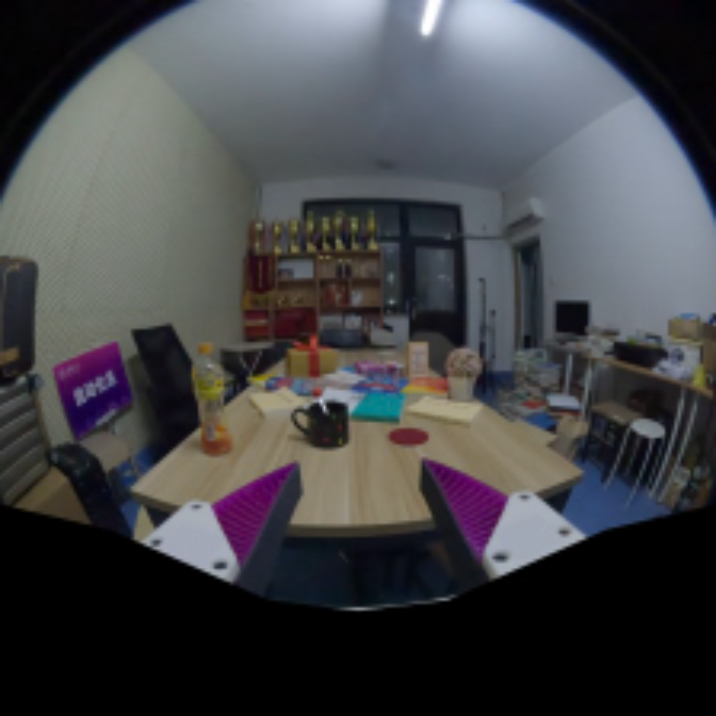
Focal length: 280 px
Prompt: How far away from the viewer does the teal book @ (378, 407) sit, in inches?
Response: roughly 30.0 inches

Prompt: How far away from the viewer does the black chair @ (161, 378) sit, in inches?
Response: roughly 52.0 inches

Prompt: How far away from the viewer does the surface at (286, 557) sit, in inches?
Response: roughly 40.0 inches

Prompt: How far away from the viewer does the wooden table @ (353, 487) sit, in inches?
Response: roughly 16.3 inches

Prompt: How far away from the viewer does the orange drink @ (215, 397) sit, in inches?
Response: roughly 18.6 inches

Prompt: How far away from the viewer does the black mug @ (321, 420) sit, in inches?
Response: roughly 21.7 inches

